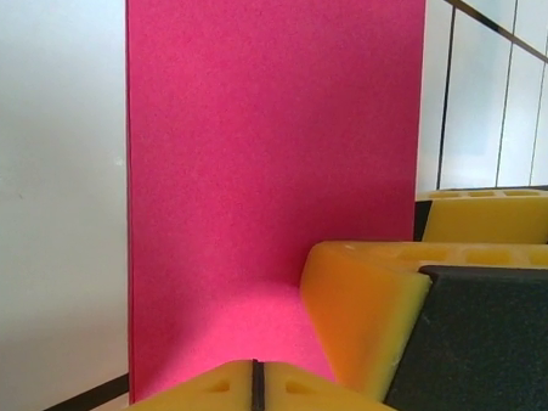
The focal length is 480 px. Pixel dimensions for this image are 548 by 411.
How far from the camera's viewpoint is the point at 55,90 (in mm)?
72

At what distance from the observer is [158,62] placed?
8.6 centimetres

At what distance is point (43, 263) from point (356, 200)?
87 mm

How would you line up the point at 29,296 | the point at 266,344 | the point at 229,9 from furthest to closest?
the point at 266,344 → the point at 229,9 → the point at 29,296

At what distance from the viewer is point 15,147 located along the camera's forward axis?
0.223 ft

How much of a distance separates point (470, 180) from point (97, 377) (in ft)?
0.706

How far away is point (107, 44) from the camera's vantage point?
0.255ft

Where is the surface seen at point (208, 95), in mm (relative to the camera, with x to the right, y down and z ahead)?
(-13, -22, 97)

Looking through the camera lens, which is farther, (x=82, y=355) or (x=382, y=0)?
(x=382, y=0)

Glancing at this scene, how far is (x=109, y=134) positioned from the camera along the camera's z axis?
80mm

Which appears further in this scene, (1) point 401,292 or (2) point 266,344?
(2) point 266,344

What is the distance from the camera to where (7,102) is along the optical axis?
0.218ft

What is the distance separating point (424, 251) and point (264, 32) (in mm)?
60

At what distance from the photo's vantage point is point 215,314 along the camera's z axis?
107mm

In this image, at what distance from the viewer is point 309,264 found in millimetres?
123

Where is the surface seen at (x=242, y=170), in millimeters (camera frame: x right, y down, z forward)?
(-7, -8, 108)

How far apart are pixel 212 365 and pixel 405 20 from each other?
0.352ft

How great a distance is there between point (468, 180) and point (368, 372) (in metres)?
0.176

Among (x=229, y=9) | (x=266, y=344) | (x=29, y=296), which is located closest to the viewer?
(x=29, y=296)

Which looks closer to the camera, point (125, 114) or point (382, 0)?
point (125, 114)

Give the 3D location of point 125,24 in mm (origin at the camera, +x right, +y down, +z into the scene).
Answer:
(-25, -31, 80)

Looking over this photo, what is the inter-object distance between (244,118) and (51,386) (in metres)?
0.065

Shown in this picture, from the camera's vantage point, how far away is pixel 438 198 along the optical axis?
0.530ft
